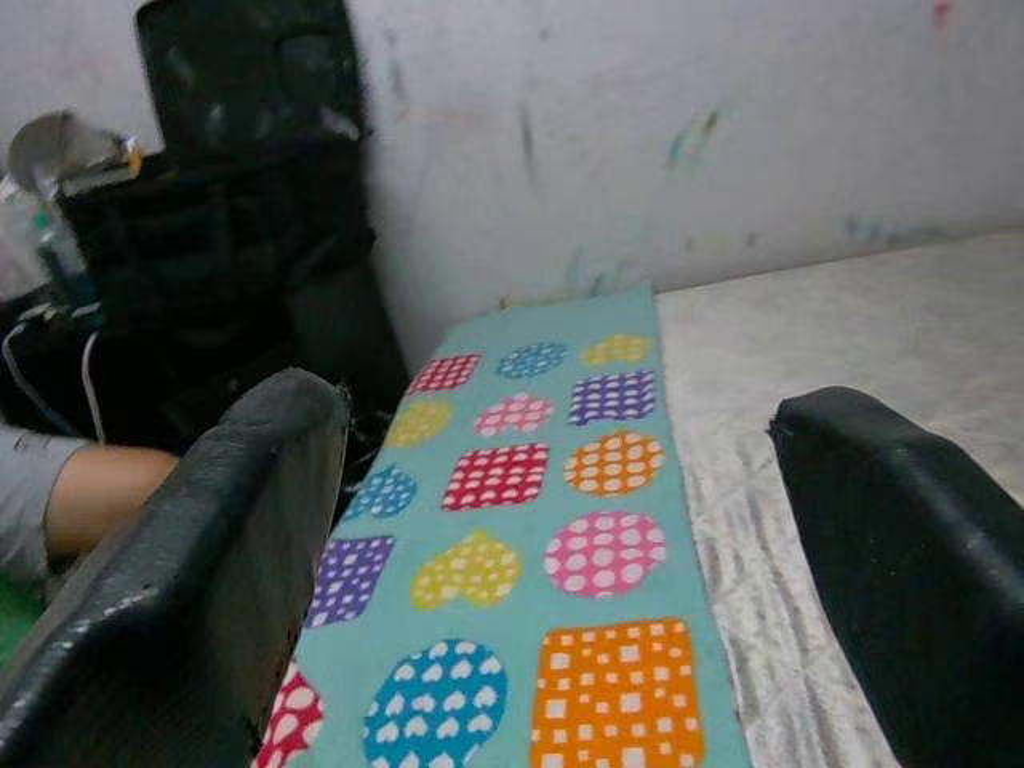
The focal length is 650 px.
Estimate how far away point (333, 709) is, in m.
0.584
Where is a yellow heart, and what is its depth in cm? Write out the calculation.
Pixel: (477, 568)
Edge pixels: (421, 610), (512, 550)
Size in the image = sqrt((512 - 421)**2 + (610 - 550)**2) = 109 px
Real size ~ 11.6 cm
Distance = focal length * real size / size in the image = 650 * 11.6 / 109 = 69.2 cm
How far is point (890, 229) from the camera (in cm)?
120.6
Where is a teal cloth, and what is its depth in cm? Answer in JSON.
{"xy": [346, 660], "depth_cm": 63.3}
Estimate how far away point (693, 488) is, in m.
0.738
